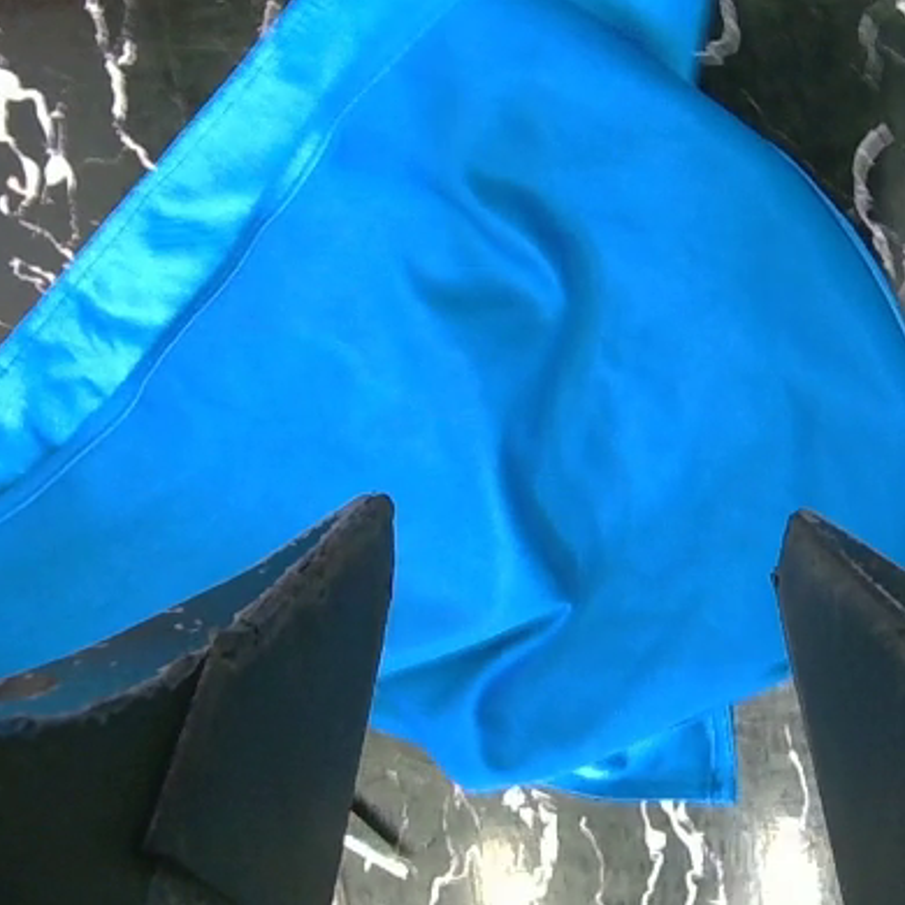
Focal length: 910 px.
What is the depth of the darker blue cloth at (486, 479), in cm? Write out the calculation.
Real size ≈ 24.8 cm
Edge pixels: (140, 186), (744, 697)
Apparent size = √((744 − 140)² + (697 − 186)²) = 791 px
Distance from the camera = focal length × real size / apparent size = 910 × 24.8 / 791 = 28.5 cm
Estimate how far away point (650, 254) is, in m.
0.263
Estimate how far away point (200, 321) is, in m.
0.292
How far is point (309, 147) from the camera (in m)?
0.267
